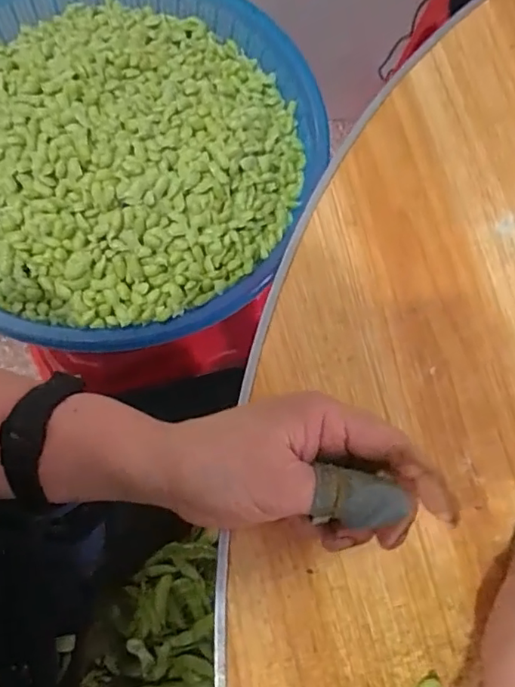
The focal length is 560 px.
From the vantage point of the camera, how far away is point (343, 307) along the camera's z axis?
0.35 m

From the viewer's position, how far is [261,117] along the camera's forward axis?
0.56 metres

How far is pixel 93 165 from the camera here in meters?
0.47

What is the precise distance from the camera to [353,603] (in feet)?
0.95

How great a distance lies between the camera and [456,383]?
33.9 cm

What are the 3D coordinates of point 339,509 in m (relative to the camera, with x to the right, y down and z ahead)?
(0.037, 0.075, 0.246)

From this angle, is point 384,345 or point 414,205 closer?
point 384,345

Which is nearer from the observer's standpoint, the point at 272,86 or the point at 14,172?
the point at 14,172

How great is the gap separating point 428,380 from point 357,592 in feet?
0.43

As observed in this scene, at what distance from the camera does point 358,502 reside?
246mm

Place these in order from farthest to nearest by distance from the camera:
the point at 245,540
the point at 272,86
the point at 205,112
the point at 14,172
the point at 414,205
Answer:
1. the point at 272,86
2. the point at 205,112
3. the point at 14,172
4. the point at 414,205
5. the point at 245,540

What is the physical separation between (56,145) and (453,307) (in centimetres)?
34.1

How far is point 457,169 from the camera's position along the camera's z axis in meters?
0.39

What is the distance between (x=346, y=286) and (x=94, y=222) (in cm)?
23.0

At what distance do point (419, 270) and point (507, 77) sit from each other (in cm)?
16.7

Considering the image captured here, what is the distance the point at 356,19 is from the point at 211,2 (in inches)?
20.43

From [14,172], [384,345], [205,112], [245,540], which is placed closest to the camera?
[245,540]

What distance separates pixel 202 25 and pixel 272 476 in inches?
20.72

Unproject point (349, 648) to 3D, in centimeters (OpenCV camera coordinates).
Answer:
(4.9, 16.1, 28.2)

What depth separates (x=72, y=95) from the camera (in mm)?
487

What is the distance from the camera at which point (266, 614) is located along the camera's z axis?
28.5 cm

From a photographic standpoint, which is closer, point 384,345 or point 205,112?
point 384,345

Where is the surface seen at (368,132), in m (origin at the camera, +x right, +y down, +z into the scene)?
(0.074, -0.140, 0.395)
